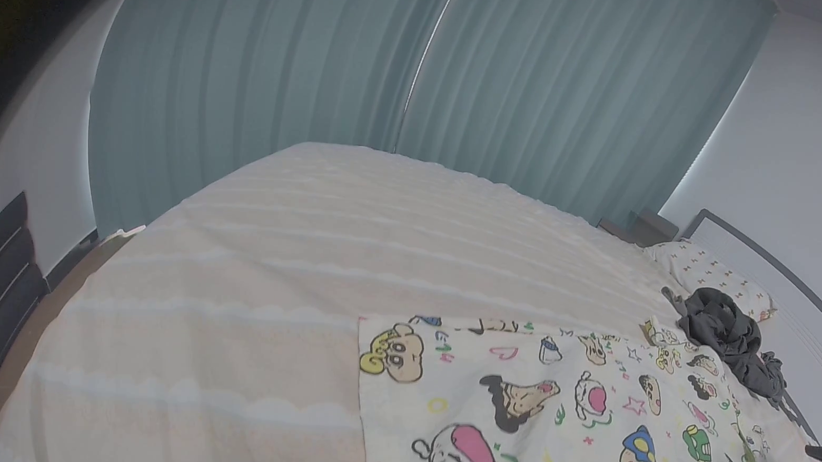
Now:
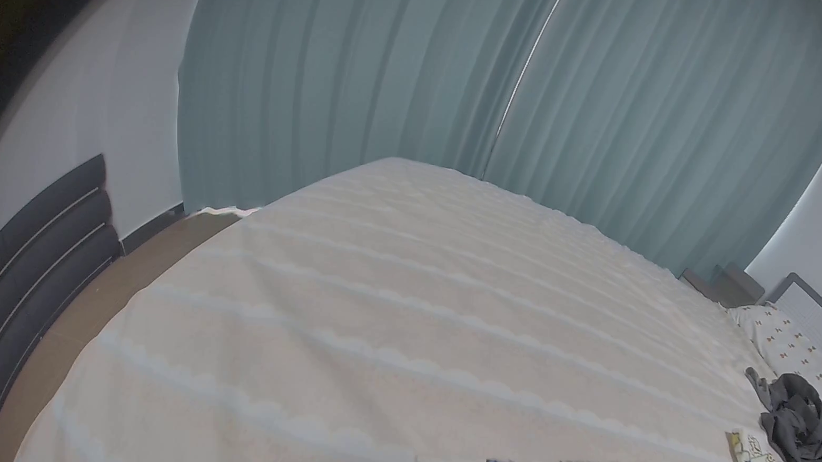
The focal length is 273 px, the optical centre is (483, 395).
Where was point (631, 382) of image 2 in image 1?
[540, 283]
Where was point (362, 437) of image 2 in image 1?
[312, 311]
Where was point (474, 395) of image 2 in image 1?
[401, 286]
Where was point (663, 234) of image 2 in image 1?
[574, 187]
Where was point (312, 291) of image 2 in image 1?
[255, 237]
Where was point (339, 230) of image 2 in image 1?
[269, 198]
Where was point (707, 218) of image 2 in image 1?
[615, 168]
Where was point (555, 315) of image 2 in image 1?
[466, 241]
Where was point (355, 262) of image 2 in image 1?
[288, 216]
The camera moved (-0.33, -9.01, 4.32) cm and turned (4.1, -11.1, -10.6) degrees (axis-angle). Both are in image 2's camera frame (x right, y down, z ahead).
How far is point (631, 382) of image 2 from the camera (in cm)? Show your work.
In image 1: (540, 283)
Lens distortion: too large to triangulate
Depth by eye ≈ 29.4 cm
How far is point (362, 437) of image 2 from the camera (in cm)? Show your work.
In image 1: (312, 311)
Lens distortion: too large to triangulate
Depth by eye ≈ 15.3 cm
